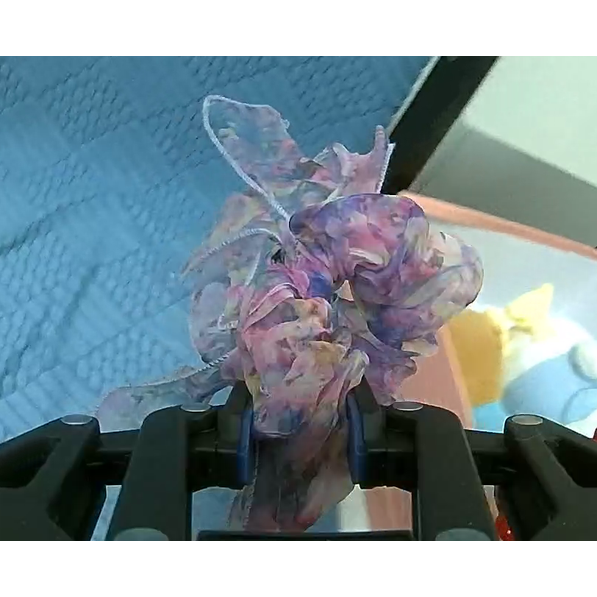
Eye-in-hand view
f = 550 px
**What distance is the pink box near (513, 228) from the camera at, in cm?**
45.3

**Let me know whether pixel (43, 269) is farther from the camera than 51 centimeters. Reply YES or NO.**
NO.

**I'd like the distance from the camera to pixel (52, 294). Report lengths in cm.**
36.7

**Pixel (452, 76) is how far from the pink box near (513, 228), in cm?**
16.5

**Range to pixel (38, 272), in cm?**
37.0

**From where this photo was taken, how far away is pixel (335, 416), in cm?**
12.9

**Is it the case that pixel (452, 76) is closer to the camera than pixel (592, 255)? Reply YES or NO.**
YES.

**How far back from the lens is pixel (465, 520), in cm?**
6.6

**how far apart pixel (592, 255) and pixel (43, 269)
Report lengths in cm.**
51.2

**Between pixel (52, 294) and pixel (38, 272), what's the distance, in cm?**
2.1

